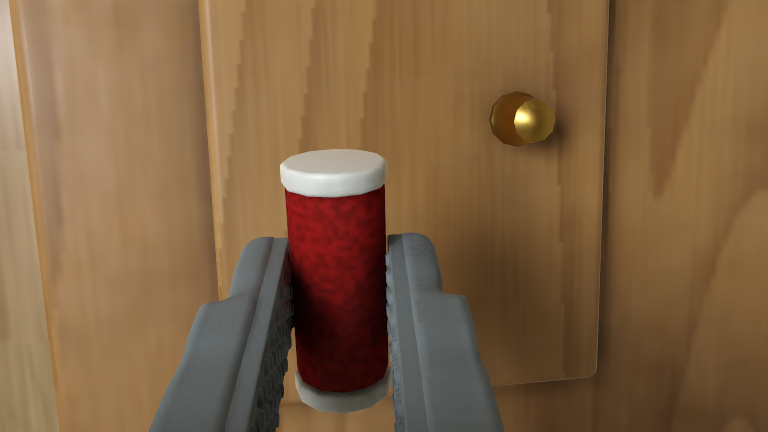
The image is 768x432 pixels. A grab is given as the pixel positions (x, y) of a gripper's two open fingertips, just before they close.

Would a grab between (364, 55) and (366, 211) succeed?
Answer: No

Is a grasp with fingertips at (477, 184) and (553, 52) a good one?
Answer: Yes

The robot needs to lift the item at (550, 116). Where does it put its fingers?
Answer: [[509, 173], [524, 63]]

